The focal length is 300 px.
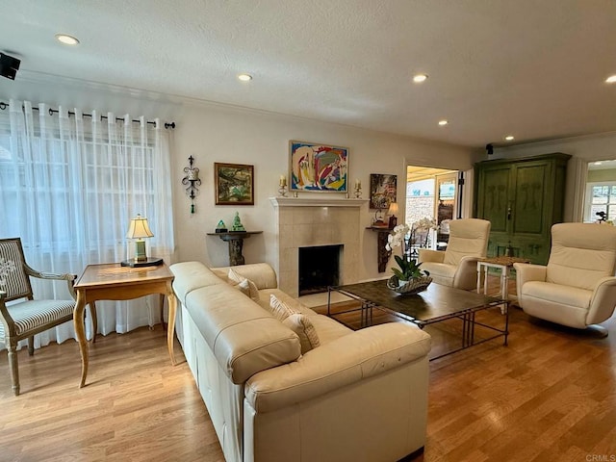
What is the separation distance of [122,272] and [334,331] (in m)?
1.81

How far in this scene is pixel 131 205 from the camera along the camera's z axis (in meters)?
3.13

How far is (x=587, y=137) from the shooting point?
493cm

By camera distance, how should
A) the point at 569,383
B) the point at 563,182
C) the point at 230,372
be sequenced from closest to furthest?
1. the point at 230,372
2. the point at 569,383
3. the point at 563,182

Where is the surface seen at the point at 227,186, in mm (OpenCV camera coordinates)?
(-968, -539, 3668)

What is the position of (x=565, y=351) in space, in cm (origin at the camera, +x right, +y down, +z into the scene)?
(231, 108, 273)

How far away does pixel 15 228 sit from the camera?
8.95ft

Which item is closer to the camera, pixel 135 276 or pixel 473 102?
pixel 135 276

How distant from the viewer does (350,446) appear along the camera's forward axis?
131cm

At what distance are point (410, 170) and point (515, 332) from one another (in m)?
5.02

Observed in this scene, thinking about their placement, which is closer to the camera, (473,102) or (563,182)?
(473,102)

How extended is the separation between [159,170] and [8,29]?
4.75 feet

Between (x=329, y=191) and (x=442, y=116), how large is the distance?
1.73 metres

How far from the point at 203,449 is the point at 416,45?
2889 millimetres

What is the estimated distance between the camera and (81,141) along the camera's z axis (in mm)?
2883

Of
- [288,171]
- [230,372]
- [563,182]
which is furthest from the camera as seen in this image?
[563,182]

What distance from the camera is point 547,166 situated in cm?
508

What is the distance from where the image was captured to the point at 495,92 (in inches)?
121

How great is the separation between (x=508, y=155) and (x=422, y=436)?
6.10 m

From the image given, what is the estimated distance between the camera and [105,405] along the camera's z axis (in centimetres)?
199

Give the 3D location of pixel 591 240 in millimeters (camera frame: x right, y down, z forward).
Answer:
(3109, 100, 3340)

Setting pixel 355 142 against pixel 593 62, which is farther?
pixel 355 142

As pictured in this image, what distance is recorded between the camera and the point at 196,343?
1908 millimetres
